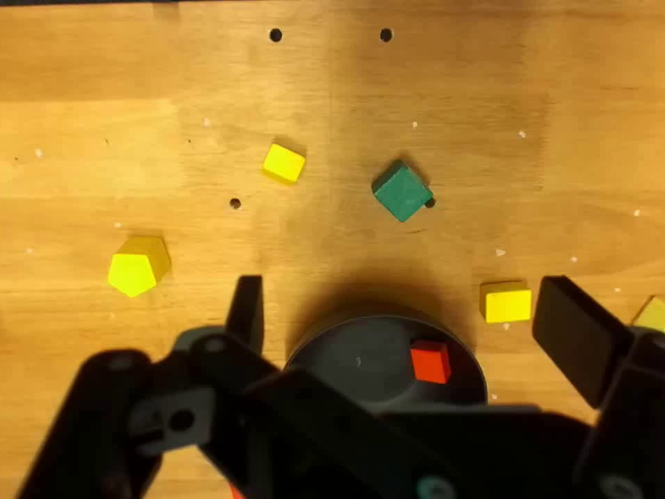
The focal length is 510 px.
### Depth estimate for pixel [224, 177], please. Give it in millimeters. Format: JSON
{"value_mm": 410}

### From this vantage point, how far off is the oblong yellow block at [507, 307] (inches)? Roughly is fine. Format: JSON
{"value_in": 17}

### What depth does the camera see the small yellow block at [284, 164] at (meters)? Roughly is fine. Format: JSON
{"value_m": 0.39}

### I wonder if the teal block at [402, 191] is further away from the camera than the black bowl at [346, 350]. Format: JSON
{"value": false}

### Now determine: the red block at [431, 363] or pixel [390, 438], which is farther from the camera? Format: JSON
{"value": "red block at [431, 363]"}

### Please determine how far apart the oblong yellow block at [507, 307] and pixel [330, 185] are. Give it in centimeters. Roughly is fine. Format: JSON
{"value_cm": 18}

